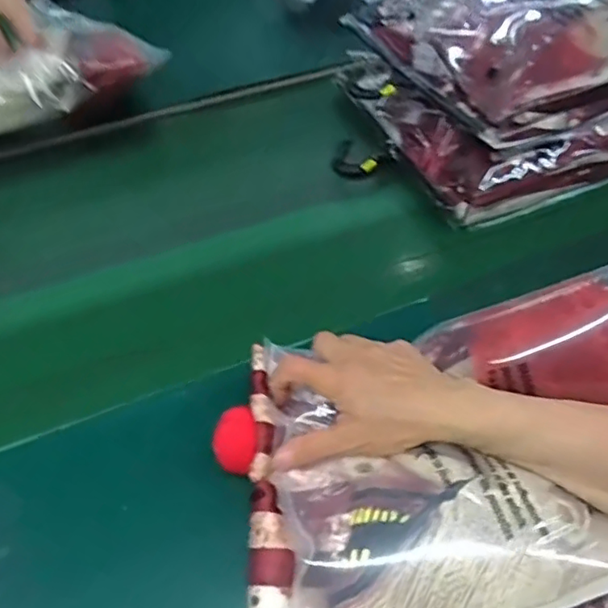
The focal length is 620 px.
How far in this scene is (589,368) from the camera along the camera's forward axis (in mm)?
450

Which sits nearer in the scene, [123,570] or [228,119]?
[123,570]

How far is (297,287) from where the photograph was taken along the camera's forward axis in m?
0.673

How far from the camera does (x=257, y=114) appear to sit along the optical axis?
0.836 meters

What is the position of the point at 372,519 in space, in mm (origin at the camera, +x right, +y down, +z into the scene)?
(49, 154, 432)

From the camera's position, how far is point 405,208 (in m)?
0.703

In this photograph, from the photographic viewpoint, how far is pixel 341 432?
456mm

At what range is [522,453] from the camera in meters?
0.427

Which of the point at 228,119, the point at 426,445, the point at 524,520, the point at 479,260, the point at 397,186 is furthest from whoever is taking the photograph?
the point at 228,119

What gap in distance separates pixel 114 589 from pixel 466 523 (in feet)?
0.900

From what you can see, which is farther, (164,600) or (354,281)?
(354,281)

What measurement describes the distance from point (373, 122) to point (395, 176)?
0.287ft

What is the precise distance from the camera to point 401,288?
642 millimetres

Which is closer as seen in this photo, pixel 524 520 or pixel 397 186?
pixel 524 520

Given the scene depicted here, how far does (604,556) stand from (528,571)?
0.059 meters

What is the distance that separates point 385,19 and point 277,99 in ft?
0.534

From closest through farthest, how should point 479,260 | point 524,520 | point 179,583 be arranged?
1. point 524,520
2. point 179,583
3. point 479,260

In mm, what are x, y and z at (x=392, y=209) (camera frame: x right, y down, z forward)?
(101, -107, 705)

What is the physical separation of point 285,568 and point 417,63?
0.548 m

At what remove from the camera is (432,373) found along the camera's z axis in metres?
0.474

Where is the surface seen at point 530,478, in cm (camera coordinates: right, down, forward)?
(16.5, 12.7, 43.3)

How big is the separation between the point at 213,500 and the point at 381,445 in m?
0.172

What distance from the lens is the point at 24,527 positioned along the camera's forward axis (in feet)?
1.594
